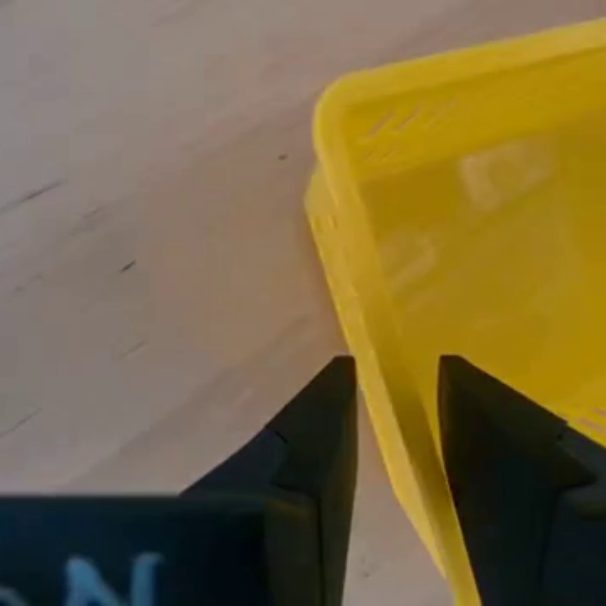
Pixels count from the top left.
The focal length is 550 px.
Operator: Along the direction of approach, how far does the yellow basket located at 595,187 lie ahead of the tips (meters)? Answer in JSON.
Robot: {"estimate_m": 0.079}
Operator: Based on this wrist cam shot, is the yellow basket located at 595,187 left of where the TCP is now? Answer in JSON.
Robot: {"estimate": false}
